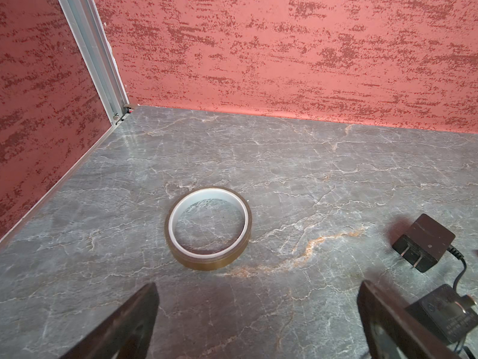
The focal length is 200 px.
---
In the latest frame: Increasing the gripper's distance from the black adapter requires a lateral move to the left.
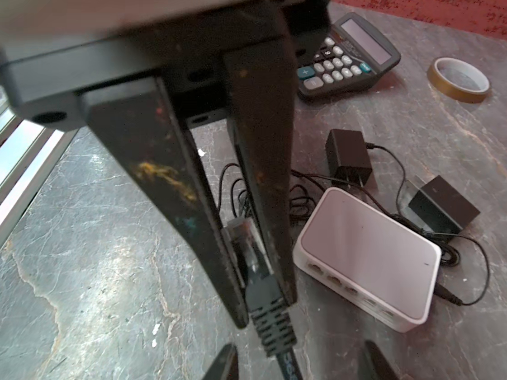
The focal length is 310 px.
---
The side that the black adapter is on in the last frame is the right.
